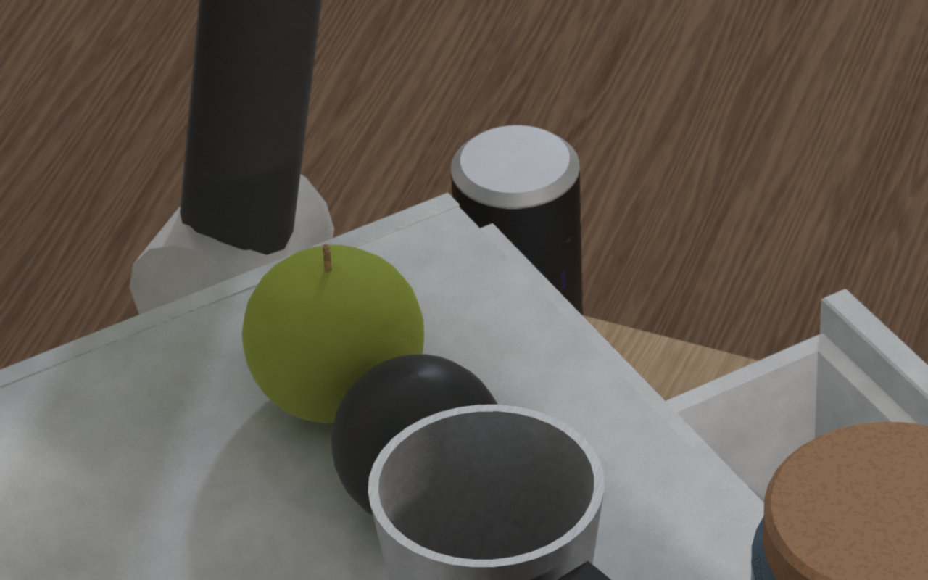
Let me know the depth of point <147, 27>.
About 9.3 feet.
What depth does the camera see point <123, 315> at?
About 8.4 feet.
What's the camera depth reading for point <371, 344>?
About 3.8 feet.
